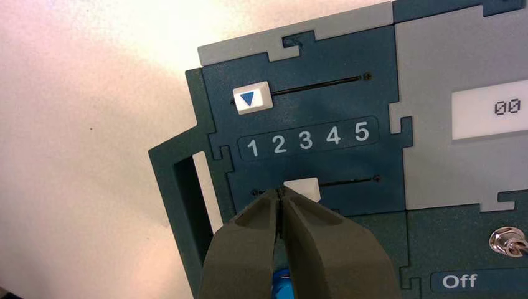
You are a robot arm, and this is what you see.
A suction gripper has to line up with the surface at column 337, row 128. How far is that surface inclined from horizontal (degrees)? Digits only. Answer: 1
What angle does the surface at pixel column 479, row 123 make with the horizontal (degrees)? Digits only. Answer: 1
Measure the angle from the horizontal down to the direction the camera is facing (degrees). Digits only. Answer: 72
